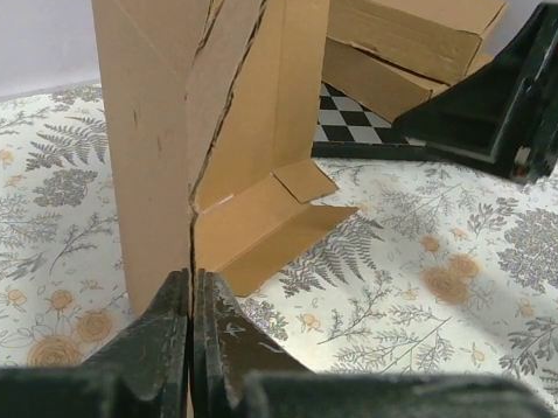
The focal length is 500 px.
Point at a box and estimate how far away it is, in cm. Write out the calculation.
Location: (384, 86)
Opposite edges: (369, 109), (387, 64)
Size in pixels = sqrt((387 - 369)^2 + (109 - 64)^2) = 48 px
True size: about 6.2 cm
Depth = focal length * true size / size in pixels = 500 * 6.2 / 48 = 64.6 cm
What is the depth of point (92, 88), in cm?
66.5
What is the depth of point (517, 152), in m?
0.338
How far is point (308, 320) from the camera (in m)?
0.435
